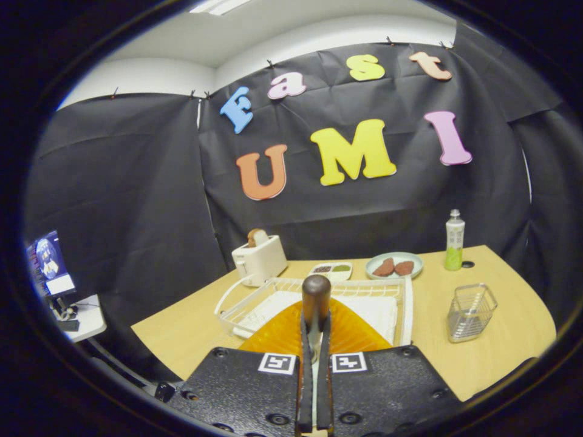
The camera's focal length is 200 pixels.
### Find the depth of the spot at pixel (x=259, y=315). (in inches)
18 inches

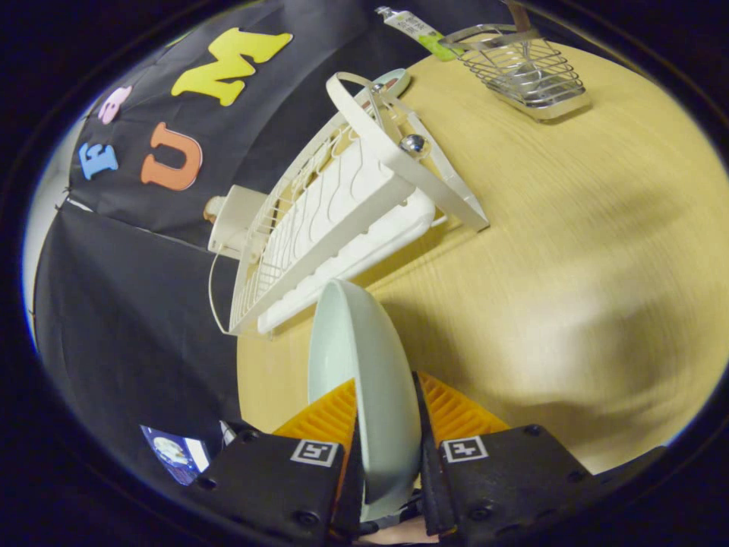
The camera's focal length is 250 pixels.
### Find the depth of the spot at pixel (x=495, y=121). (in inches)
6 inches

